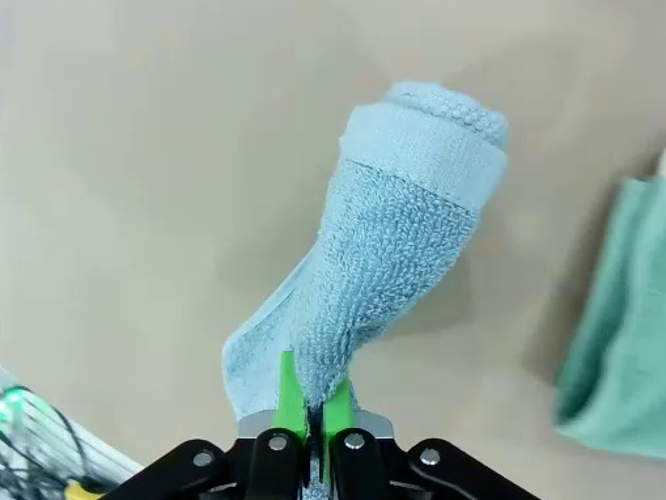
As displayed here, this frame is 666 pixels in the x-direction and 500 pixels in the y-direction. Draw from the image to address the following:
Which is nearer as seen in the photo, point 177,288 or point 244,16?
point 244,16

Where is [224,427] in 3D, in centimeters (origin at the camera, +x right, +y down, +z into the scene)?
(-8.9, 14.6, 36.6)

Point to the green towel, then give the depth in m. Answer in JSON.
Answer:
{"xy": [656, 343], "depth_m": 0.239}

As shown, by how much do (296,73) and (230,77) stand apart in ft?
0.167

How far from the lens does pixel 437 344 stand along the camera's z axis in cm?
31.1

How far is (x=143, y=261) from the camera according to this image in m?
0.366

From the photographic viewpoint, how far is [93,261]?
1.252ft

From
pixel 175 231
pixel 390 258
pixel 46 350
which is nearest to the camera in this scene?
pixel 390 258

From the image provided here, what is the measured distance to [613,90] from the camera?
256 mm

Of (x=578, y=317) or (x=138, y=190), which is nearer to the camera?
(x=578, y=317)

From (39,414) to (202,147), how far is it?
1.921 feet

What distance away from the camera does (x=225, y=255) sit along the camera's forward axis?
0.344 m

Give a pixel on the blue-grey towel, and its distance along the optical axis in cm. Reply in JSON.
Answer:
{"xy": [393, 237], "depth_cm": 12.4}

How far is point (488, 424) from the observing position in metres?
0.308

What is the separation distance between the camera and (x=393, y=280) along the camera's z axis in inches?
5.02

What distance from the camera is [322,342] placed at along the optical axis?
13.0 cm

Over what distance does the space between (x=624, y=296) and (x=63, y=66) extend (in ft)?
1.588

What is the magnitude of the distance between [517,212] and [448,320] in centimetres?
8.4

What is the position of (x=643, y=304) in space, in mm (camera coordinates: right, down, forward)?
(186, 33, 241)
